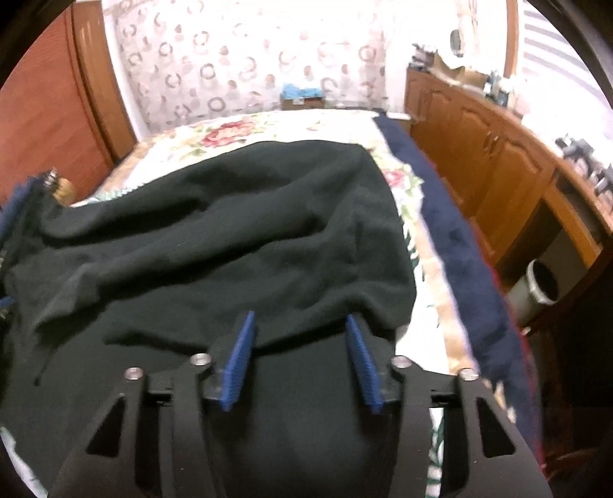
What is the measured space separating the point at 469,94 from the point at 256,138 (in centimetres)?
115.3

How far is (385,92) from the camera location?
1502 millimetres

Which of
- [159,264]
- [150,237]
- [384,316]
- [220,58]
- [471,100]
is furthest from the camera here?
[220,58]

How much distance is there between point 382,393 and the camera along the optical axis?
63mm

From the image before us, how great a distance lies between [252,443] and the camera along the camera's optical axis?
0.274ft

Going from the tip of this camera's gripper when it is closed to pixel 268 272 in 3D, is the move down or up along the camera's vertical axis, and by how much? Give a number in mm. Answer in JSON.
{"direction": "up", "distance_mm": 26}

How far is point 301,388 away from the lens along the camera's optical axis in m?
0.10

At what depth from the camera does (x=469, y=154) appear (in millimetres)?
941

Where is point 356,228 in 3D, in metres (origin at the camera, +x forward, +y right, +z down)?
(0.139, 0.034, -0.016)

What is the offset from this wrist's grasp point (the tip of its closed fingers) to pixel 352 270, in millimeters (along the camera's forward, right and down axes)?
(2, 29, -27)

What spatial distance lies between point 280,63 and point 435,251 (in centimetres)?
176.1

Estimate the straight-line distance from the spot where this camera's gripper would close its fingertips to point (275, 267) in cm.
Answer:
3.3

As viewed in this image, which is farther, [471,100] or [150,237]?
[471,100]

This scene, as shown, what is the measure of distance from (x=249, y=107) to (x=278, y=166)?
74.29 inches

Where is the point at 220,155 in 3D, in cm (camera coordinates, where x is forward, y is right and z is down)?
(18.5, -6.9, -8.6)

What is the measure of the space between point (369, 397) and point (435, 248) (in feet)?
1.65

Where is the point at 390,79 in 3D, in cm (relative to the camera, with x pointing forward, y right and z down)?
(142.5, 74.6, -142.4)

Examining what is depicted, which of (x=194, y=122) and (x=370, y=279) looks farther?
(x=194, y=122)

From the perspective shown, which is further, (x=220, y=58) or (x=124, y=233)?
(x=220, y=58)

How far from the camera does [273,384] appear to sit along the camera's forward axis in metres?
0.10

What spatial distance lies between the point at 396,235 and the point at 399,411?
0.326 feet

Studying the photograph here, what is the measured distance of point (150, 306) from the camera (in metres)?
0.13

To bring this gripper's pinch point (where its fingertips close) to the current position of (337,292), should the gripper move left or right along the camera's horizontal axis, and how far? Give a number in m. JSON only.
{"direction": "right", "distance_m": 0.020}

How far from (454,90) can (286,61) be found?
47.72 inches

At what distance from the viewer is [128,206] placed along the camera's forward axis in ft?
0.57

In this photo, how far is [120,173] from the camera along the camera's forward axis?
83.5 centimetres

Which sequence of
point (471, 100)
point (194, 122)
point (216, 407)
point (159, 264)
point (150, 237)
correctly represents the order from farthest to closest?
point (194, 122)
point (471, 100)
point (150, 237)
point (159, 264)
point (216, 407)
